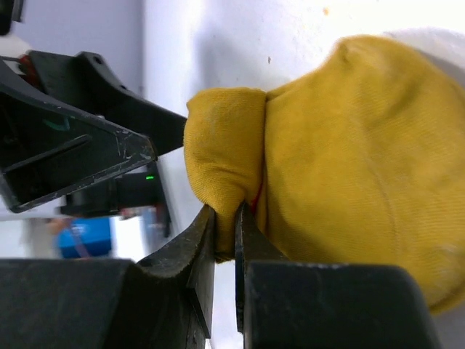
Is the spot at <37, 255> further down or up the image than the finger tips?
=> down
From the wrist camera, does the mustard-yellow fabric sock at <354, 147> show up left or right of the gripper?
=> right
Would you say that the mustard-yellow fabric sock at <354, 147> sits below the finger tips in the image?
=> no
